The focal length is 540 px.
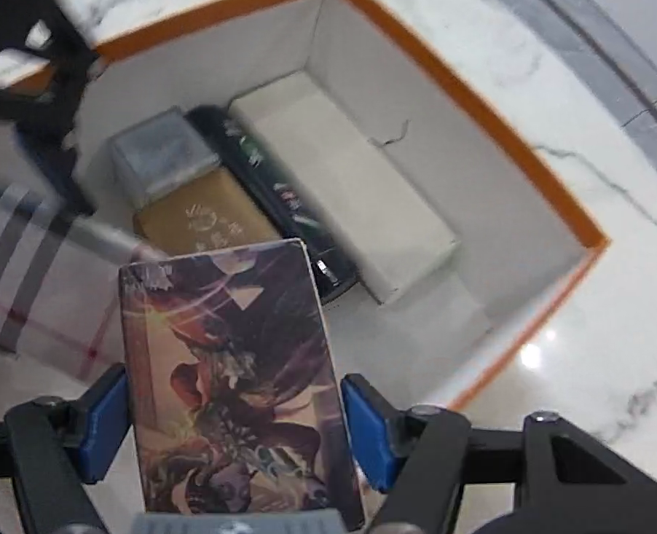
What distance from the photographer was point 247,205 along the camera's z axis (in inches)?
10.85

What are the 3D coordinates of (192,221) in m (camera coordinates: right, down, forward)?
(-0.067, -0.023, 0.263)

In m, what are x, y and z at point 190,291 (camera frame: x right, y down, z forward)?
(-0.033, 0.006, 0.130)

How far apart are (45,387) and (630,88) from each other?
1.490 m

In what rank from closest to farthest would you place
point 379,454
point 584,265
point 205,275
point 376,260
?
point 379,454, point 205,275, point 584,265, point 376,260

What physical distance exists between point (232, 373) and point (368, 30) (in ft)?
0.754

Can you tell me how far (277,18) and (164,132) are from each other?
92 millimetres

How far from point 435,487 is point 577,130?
0.460 metres

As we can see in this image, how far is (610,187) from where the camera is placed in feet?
1.406

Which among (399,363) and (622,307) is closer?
(399,363)

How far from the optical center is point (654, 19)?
1259 mm

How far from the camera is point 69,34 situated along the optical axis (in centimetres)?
14.3

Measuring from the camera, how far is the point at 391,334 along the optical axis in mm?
312

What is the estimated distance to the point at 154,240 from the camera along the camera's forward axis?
0.256 meters

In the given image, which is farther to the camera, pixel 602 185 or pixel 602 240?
pixel 602 185

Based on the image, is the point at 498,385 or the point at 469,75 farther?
the point at 469,75

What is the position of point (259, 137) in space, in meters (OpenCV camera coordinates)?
(-0.040, -0.077, 0.316)

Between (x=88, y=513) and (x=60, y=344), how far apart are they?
0.149m

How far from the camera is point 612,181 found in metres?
0.434

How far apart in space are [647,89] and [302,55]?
4.466ft

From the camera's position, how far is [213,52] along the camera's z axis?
0.894ft

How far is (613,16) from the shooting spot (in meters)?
1.362

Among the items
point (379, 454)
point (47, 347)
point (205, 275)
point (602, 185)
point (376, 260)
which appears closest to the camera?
point (379, 454)
